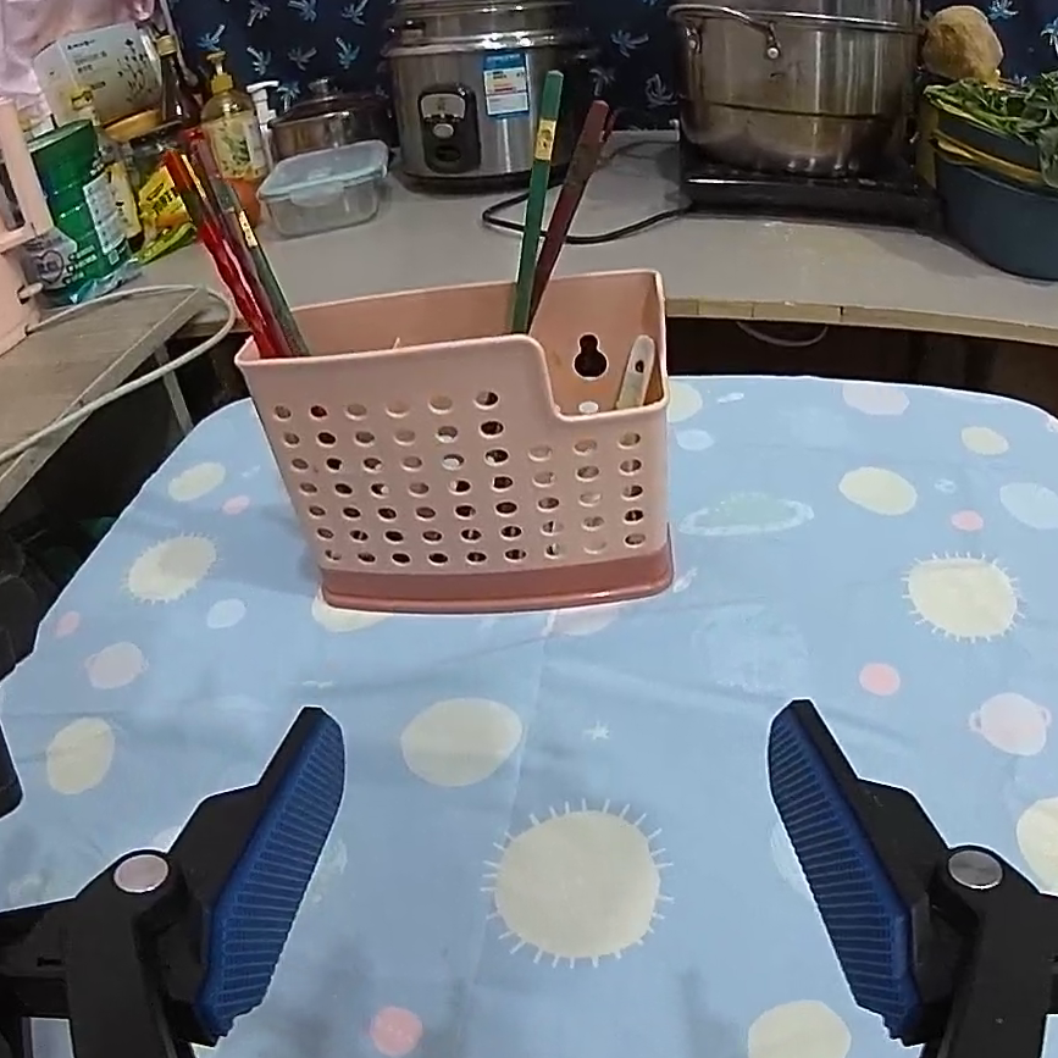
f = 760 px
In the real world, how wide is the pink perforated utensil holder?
7.1 inches
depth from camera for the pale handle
13.8 inches
